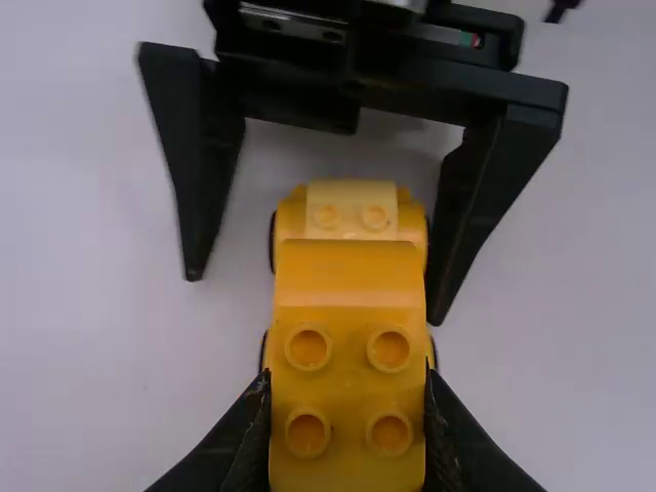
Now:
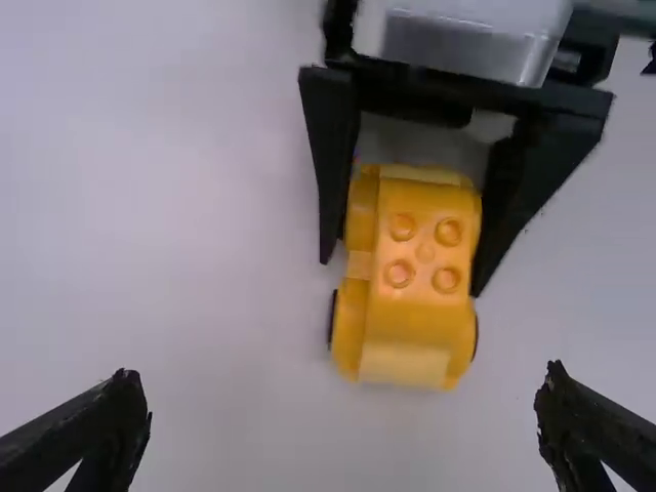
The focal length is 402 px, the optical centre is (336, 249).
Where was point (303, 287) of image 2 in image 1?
[225, 331]
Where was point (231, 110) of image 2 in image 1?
[145, 143]
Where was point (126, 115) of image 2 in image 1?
[27, 153]
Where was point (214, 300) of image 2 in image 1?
[118, 355]
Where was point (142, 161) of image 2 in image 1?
[43, 201]
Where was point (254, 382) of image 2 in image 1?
[164, 454]
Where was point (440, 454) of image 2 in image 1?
out of view
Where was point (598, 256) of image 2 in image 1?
[553, 274]
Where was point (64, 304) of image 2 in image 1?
out of view
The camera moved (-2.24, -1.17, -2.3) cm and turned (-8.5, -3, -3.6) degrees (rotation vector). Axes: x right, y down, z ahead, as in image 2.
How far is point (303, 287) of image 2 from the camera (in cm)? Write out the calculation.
Same point in image 1: (225, 331)
Lens distortion: small
With the camera's turn undone = (225, 331) rotated by (8.5, 3, 3.6) degrees = (246, 263)
Parallax in x = 246 - 303 = -57 px
Pixels from centre = 246 - 336 = -90 px
Depth = (focal length * move right - pixels from centre * move ahead) / parallax = (402 * (-2.24) - (-90) * (-2.3)) / (-57) = (-900.48 - 207) / (-57) = -1107.48 / (-57) = 19.4 cm
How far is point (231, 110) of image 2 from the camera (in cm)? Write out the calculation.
Same point in image 1: (145, 143)
Lens distortion: small
With the camera's turn undone = (145, 143) rotated by (8.5, 3, 3.6) degrees = (170, 68)
Parallax in x = 170 - 231 = -61 px
Pixels from centre = 170 - 336 = -166 px
Depth = (focal length * move right - pixels from centre * move ahead) / parallax = (402 * (-2.24) - (-166) * (-2.3)) / (-61) = (-900.48 - 381.8) / (-61) = -1282.28 / (-61) = 21.0 cm
